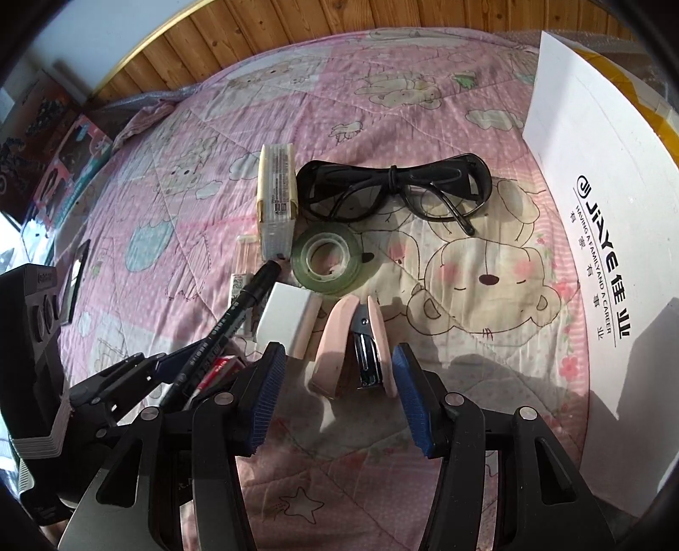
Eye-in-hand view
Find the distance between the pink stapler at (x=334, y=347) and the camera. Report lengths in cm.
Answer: 13.7 centimetres.
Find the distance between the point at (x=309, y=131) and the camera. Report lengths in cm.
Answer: 24.7 centimetres.
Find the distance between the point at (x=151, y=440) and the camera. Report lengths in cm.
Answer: 5.1 centimetres.
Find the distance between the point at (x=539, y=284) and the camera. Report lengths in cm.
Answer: 13.5 centimetres.
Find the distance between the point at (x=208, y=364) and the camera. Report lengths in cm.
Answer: 13.6 centimetres.
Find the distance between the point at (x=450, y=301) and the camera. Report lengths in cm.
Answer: 15.0 centimetres.
